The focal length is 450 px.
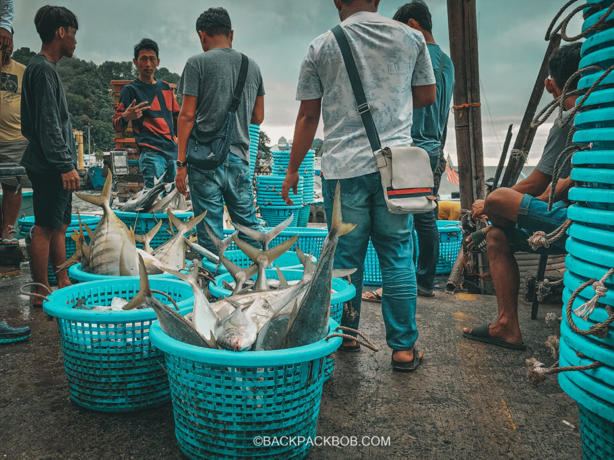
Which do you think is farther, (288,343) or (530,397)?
(530,397)

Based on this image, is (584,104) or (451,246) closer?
(584,104)

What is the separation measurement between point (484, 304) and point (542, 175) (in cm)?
142

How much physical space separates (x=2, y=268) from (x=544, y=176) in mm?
5402

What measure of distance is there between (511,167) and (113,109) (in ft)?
24.2

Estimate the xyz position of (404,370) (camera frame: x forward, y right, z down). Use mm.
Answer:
(2564, 563, 811)

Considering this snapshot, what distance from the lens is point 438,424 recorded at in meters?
2.02

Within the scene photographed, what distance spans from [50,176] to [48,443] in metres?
2.24

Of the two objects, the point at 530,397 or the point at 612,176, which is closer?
the point at 612,176

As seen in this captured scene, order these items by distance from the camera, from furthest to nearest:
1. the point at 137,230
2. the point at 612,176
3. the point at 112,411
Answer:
the point at 137,230
the point at 112,411
the point at 612,176

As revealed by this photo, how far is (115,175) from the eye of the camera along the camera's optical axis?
7.75 m

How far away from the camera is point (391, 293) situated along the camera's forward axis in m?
2.61

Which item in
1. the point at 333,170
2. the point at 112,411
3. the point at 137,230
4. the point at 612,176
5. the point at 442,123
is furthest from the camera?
the point at 137,230

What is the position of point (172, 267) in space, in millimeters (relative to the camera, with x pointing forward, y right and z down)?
(3159, -936, 264)

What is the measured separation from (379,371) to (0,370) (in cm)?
213

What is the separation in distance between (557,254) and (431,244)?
1152mm

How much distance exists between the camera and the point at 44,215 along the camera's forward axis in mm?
3509

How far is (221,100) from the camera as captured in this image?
358 centimetres

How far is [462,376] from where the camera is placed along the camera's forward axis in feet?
8.25

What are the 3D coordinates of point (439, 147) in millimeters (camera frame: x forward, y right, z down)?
(3903, 1169, -727)

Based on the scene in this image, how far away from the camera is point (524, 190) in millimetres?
2911

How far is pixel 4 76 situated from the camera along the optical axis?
536 cm

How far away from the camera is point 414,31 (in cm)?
251
